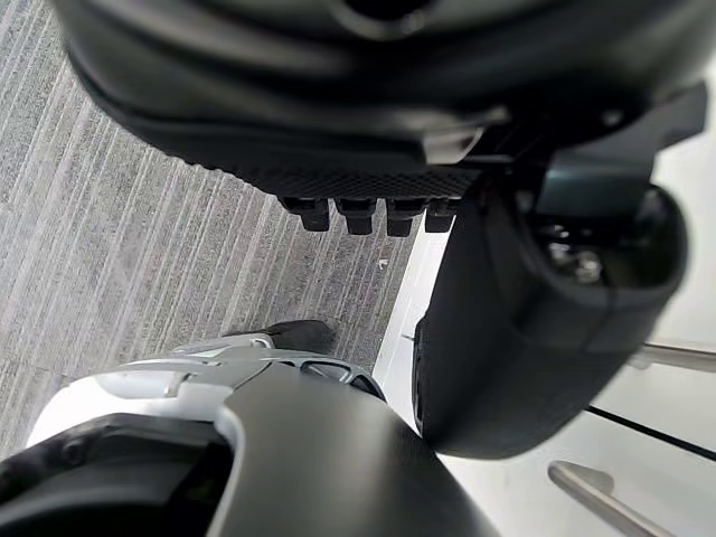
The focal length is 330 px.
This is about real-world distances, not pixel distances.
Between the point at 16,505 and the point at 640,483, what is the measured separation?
203 millimetres

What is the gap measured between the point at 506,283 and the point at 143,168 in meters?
0.640

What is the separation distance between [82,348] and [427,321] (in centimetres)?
63.8

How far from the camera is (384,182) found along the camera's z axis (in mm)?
72

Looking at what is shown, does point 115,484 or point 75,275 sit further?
point 75,275

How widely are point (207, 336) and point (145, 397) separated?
0.526m

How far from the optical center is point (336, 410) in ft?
0.272

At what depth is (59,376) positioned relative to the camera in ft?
1.662

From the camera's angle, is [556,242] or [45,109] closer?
[556,242]

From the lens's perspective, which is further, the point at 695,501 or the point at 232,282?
the point at 232,282

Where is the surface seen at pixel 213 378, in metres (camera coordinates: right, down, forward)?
(-0.039, 0.023, 0.081)

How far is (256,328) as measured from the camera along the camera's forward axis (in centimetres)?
56.5

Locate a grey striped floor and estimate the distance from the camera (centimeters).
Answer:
[112, 245], 52.1 centimeters

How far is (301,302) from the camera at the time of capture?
0.579 metres

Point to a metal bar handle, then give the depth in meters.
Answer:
(592, 497), 0.151 meters

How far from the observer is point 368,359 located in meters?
0.604

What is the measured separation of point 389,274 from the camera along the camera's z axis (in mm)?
612

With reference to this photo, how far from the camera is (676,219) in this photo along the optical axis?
4.9cm

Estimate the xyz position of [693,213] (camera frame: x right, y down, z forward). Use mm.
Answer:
(154, -35, 160)
